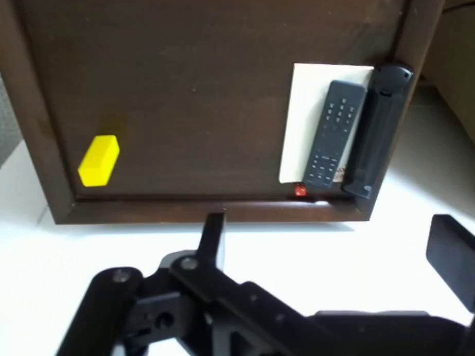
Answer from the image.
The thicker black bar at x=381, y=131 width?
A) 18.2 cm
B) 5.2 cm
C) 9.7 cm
B
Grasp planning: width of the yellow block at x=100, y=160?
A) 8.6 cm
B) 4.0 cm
B
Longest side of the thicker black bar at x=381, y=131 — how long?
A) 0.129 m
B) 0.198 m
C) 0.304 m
B
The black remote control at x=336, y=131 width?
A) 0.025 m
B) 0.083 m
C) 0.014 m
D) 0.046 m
D
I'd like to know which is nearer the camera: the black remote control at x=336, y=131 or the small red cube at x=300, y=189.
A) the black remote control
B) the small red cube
A
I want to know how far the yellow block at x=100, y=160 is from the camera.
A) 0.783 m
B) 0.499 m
B
